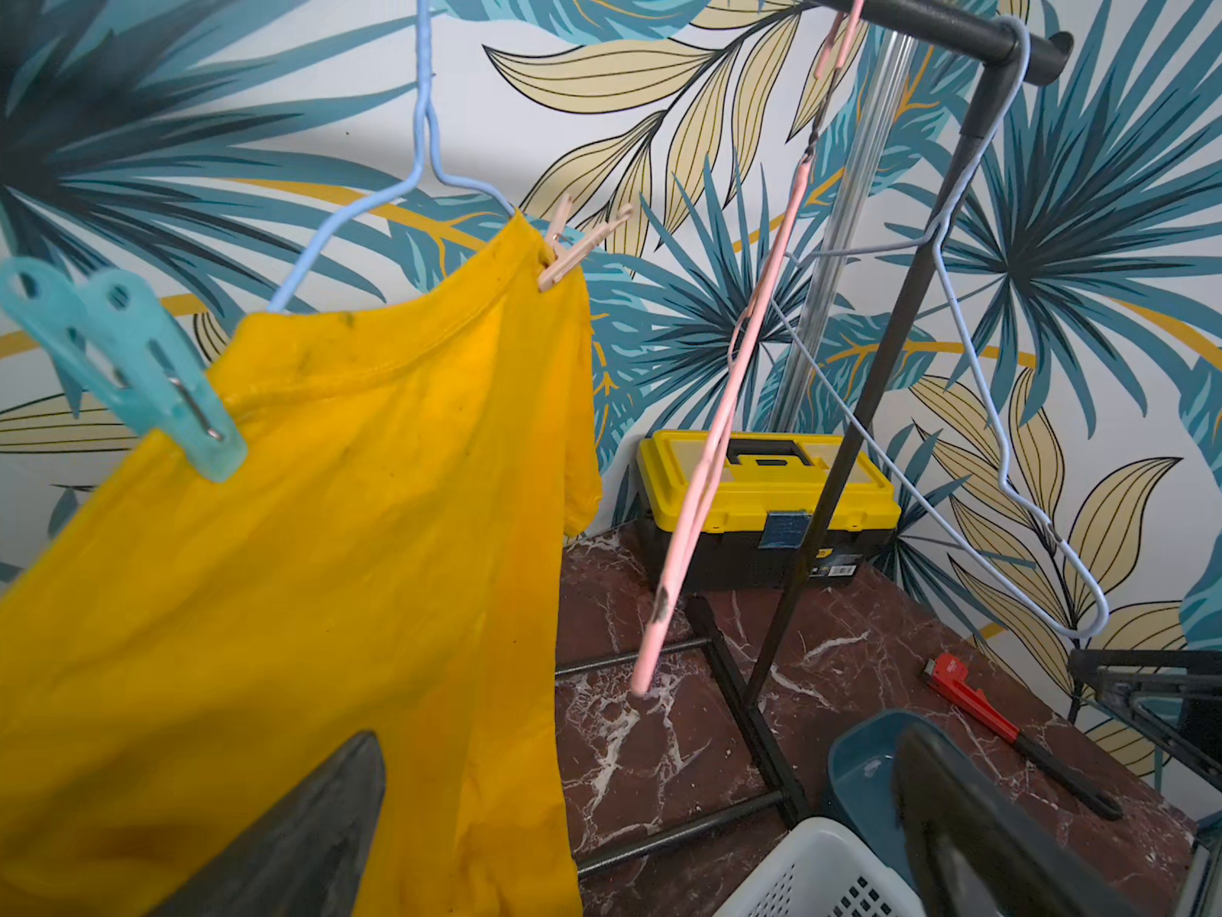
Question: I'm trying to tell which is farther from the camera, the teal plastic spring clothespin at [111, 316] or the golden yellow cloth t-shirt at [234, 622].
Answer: the golden yellow cloth t-shirt

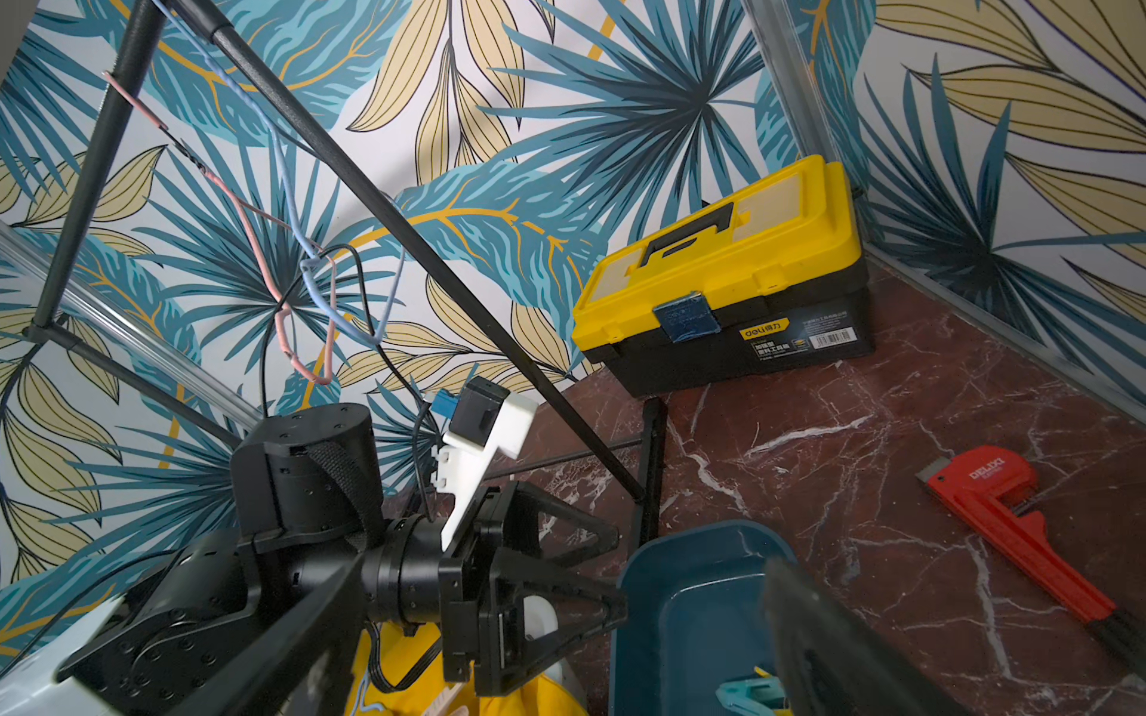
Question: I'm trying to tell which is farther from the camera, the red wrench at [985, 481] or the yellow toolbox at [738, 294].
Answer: the yellow toolbox

